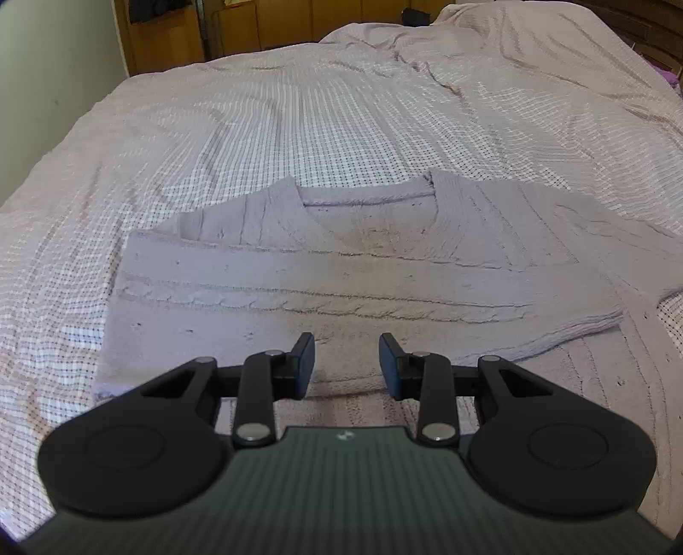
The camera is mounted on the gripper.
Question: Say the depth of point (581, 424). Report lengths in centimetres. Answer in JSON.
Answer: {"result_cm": 5.2}

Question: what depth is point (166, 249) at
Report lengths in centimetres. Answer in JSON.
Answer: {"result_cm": 25.9}

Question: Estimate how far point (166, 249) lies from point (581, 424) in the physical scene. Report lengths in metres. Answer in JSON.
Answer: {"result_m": 0.308}

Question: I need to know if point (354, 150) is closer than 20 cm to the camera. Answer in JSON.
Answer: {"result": false}

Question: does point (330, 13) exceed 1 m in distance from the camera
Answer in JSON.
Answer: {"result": true}

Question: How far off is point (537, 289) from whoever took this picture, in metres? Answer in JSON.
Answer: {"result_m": 0.227}

